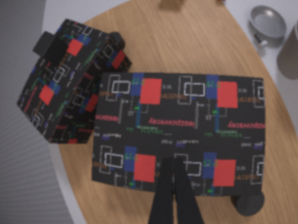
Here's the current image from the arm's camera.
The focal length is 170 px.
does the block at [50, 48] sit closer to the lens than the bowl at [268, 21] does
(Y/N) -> Y.
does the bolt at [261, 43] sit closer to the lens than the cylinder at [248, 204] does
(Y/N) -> N.
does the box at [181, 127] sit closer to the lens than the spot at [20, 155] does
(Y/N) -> Y.
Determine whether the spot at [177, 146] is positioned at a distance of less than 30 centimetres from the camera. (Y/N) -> Y.
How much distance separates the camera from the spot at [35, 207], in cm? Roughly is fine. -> Depth: 133 centimetres.
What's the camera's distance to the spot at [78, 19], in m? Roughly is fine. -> About 0.34 metres from the camera.
